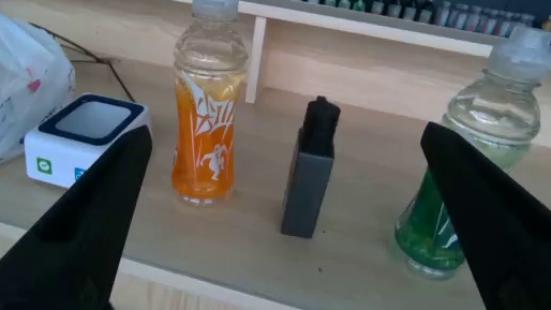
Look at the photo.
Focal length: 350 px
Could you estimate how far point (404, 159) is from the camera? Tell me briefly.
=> Roughly 533 mm from the viewpoint.
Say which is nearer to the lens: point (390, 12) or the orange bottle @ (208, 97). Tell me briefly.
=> The orange bottle @ (208, 97) is the nearer one.
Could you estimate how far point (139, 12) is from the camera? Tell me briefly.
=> Approximately 698 mm.
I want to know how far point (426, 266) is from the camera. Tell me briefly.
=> It's about 347 mm away.
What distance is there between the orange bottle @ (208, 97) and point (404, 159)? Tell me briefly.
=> Looks like 340 mm.
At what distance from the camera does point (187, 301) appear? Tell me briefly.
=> Depth: 288 mm.
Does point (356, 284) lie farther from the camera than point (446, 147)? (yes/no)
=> Yes.
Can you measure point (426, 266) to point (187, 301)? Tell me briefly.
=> Straight line: 228 mm.
